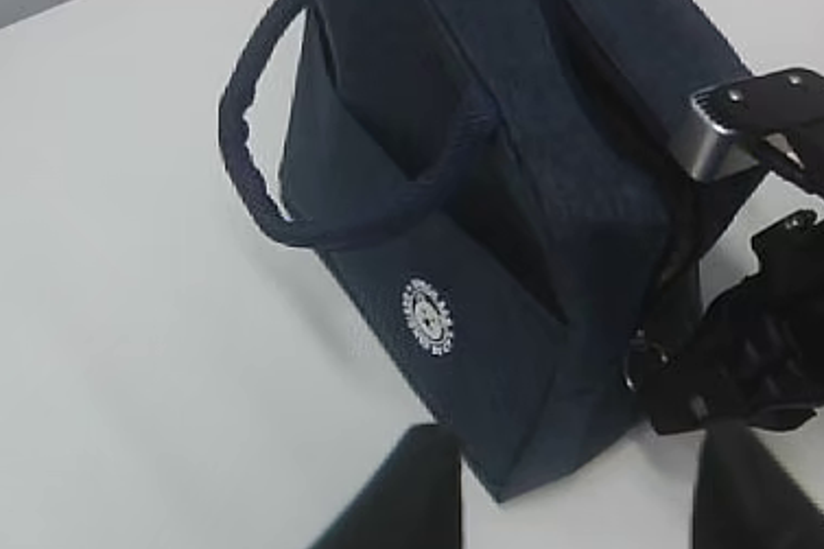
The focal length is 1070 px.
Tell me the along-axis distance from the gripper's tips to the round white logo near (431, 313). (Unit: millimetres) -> approximately 294 mm
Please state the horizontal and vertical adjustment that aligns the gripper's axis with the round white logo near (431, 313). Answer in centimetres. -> left: 5.6 cm, then down: 12.2 cm
